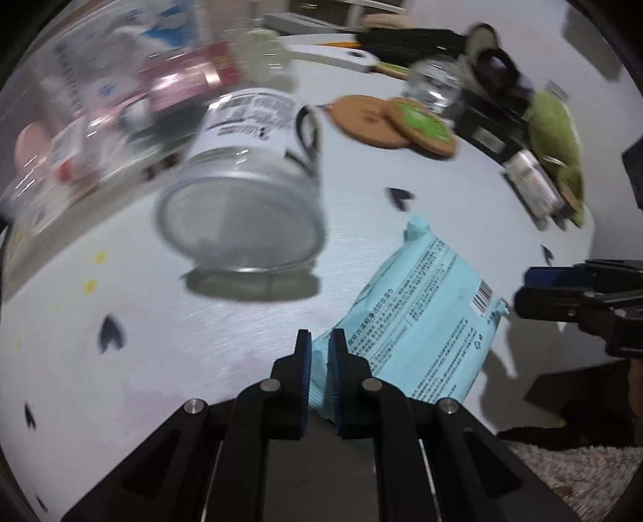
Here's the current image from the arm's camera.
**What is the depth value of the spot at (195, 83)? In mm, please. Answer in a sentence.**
I'd say 154 millimetres.

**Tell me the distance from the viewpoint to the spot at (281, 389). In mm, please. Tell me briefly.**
About 75 millimetres.

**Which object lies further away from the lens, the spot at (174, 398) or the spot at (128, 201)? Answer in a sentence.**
That's the spot at (128, 201).

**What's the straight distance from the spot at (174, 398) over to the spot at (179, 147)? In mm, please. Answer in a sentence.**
The distance is about 217 millimetres.

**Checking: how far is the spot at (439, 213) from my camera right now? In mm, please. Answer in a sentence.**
I'd say 186 millimetres.

